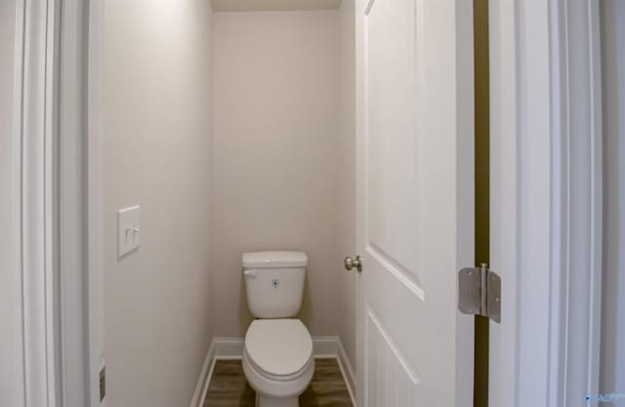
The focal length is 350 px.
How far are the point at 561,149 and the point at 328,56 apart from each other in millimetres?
2098

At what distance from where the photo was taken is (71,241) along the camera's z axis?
1.71 ft

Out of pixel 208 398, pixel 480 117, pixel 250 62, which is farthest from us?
pixel 250 62

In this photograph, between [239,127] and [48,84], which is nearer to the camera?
[48,84]

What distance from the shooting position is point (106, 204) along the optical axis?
81cm

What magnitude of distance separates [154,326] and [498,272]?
42.1 inches

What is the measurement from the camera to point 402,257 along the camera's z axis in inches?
32.2

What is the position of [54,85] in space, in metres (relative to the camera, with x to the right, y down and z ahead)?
(-0.37, -0.17, 0.50)

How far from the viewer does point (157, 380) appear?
119 centimetres

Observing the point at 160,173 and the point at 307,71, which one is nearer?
the point at 160,173

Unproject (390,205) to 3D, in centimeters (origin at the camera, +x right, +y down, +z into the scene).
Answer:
(20, 1, 91)

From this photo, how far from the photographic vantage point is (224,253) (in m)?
2.35

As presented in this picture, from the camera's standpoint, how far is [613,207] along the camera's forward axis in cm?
45

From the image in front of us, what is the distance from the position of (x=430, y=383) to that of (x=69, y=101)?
78 cm

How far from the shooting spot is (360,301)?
1216mm

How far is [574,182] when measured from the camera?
0.44 m

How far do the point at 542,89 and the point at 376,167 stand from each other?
59 centimetres

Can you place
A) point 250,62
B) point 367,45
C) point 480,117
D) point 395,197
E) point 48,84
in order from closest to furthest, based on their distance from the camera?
point 48,84
point 480,117
point 395,197
point 367,45
point 250,62

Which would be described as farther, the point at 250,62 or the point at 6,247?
the point at 250,62

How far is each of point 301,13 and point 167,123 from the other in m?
1.44

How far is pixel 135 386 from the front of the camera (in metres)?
0.99

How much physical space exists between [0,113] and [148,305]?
0.76m

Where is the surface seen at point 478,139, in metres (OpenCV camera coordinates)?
(0.30, -0.12, 0.64)
